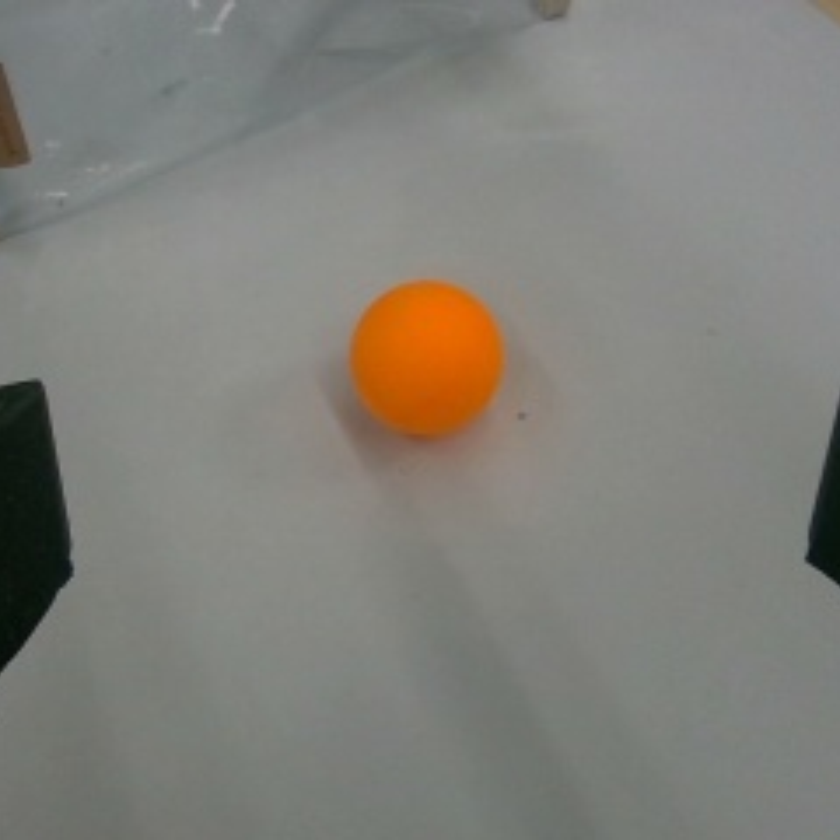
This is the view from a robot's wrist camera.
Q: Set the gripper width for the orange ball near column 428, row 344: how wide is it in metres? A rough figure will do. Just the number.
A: 0.04
